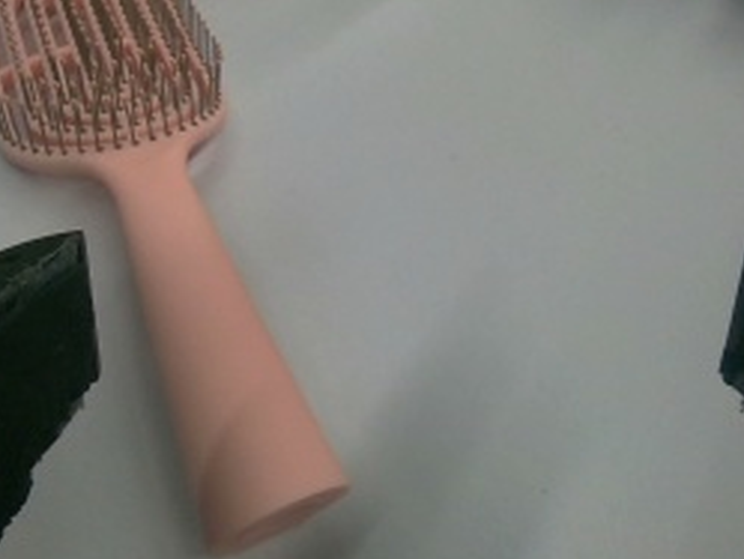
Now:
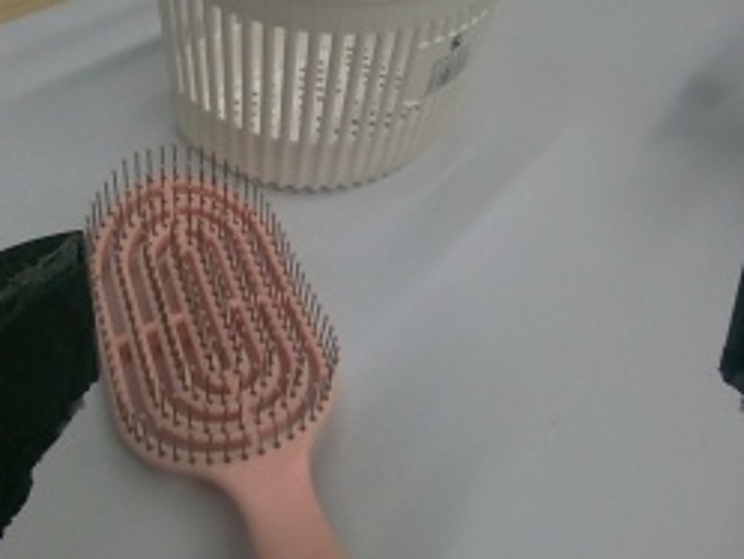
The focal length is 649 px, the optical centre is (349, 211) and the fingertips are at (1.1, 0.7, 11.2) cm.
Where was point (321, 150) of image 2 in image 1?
out of view
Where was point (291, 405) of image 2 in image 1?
[172, 113]
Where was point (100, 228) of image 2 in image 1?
out of view
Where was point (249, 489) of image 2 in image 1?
[122, 171]
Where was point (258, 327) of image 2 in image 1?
[147, 59]
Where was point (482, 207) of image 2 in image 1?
out of view
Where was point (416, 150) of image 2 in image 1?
out of view
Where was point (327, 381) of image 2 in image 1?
[213, 99]
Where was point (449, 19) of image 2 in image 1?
out of view
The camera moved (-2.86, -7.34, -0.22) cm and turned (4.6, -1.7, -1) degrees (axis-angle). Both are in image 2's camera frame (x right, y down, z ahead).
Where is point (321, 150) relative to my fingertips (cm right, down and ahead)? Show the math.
Match in image 1: out of view, so can't triangulate
Depth ≈ 26.2 cm
Right of the camera = (x − centre x) × depth / focal length = (321 − 349) × 26.2 / 649 = -1.1 cm
Down from the camera = (y − centre y) × depth / focal length = (150 − 211) × 26.2 / 649 = -2.5 cm
From the fingertips = (right, down, depth) − fingertips = (-1.1, -2.5, 26.2) − (1.1, 0.7, 11.2) = (-2.2, -3.2, 15.0) cm
If I closed now, would that point be between the fingertips? no
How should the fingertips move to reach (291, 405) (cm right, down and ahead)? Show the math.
Match in image 1: (172, 113)
Lens distortion: small
Corrected for the turn = (172, 113) rotated by (-4.6, 1.7, 1) degrees = (195, 163)
Shift in y = 163 − 405 = -242 px
Pixels from centre = 163 − 211 = -48 px
Depth = (focal length × move down − pixels from centre × move ahead) / shift = (649 × (-7.34) − (-48) × (-0.22)) / (-242) = (-4763.66 − 10.56) / (-242) = -4774.22 / (-242) = 19.7 cm
Right of the camera = (x − centre x) × depth / focal length = (291 − 349) × 19.7 / 649 = -1.8 cm
Down from the camera = (y − centre y) × depth / focal length = (405 − 211) × 19.7 / 649 = 5.9 cm
From the fingertips = (right, down, depth) − fingertips = (-1.8, 5.9, 19.7) − (1.1, 0.7, 11.2) = (-2.9, 5.2, 8.5) cm
If I closed now, would that point be between the fingertips? no
